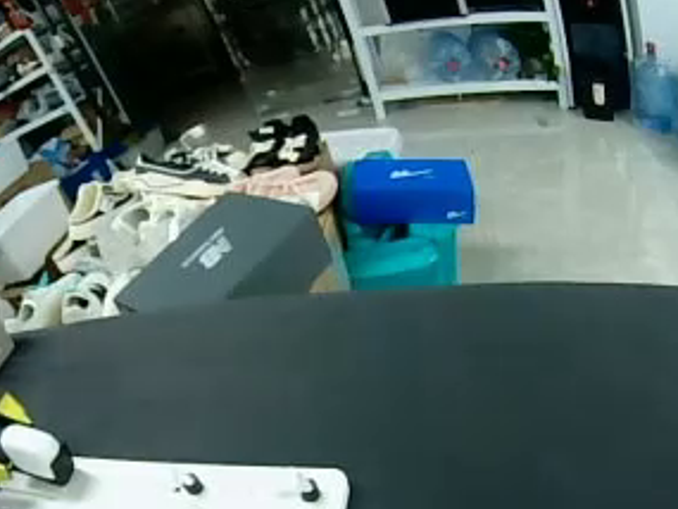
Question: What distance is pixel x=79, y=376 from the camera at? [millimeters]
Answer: Its depth is about 432 mm.

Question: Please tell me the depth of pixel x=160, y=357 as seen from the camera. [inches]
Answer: Looks like 16.7 in.

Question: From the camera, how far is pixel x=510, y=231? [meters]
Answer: Estimated at 1.857 m.

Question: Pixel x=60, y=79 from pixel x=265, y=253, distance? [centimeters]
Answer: About 316.8 cm apart.

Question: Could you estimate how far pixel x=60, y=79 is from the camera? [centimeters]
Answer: Roughly 307.2 cm from the viewpoint.

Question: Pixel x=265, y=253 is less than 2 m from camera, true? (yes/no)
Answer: yes

